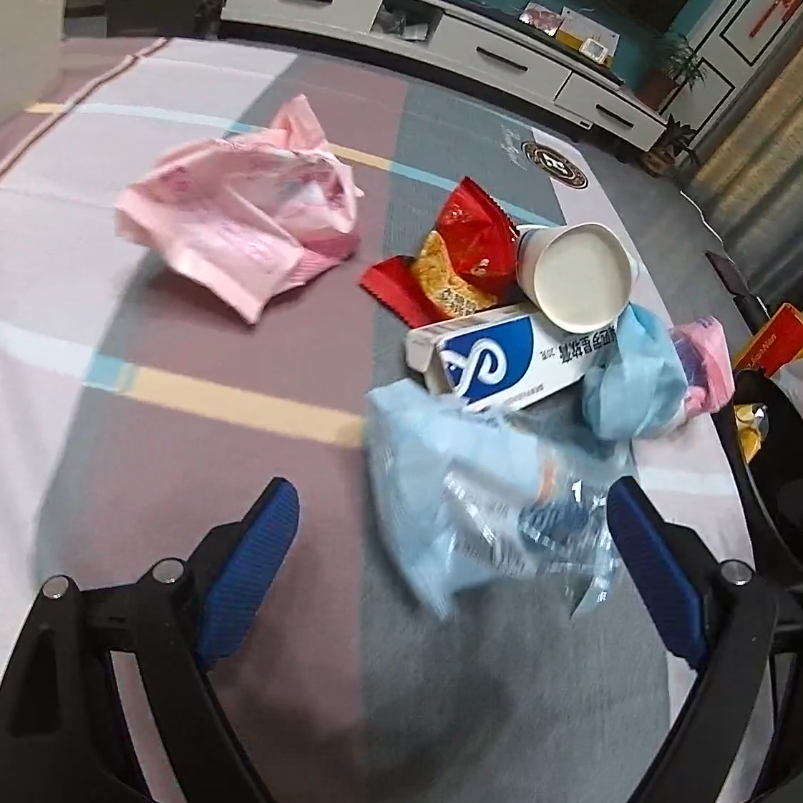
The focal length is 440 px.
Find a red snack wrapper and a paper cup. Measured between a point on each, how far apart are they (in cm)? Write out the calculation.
Red snack wrapper: pixel (462, 257), depth ≈ 23.7 cm
Paper cup: pixel (580, 275), depth ≈ 20.2 cm
Gap across the image ≈ 5.8 cm
Depth gap = 23.7 - 20.2 = 3.5 cm
Distance = sqrt(gap across the image^2 + depth gap^2) = sqrt(5.8^2 + 3.5^2) = 6.8 cm
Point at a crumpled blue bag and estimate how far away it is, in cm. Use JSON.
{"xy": [634, 378], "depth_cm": 18.2}
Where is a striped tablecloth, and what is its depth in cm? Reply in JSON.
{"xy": [112, 450], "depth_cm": 12.6}
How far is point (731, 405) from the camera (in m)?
0.295
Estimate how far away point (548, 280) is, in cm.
20.5
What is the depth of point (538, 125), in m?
1.749
